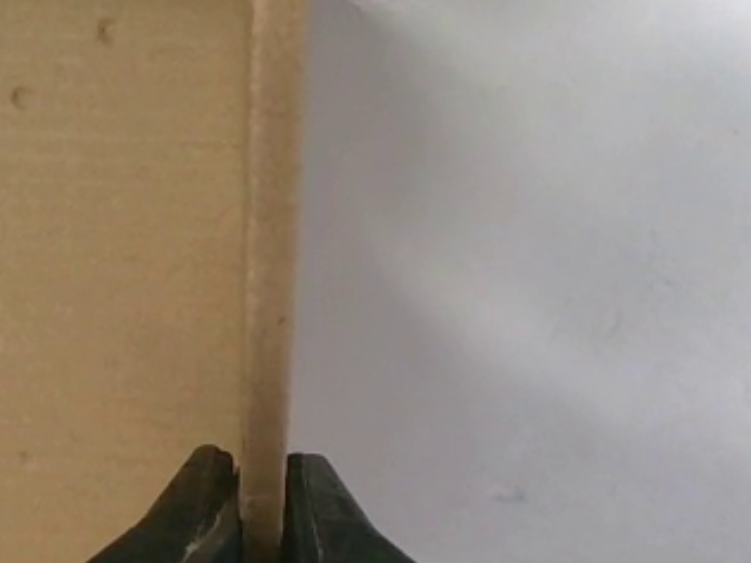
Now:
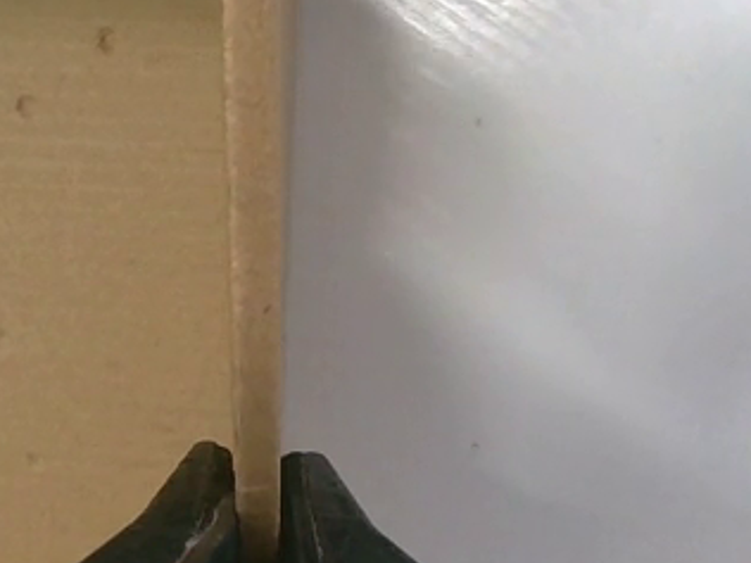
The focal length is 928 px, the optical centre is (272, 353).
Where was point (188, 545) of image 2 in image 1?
on the gripper
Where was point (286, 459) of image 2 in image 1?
on the gripper
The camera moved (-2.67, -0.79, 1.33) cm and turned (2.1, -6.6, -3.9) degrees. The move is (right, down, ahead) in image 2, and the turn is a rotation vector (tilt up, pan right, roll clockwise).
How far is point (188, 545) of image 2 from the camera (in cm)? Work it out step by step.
In image 1: it moves with the camera, so can't triangulate
Estimated depth ≈ 9.6 cm
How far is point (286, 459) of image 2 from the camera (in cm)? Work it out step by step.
In image 1: it moves with the camera, so can't triangulate
Estimated depth ≈ 13.2 cm
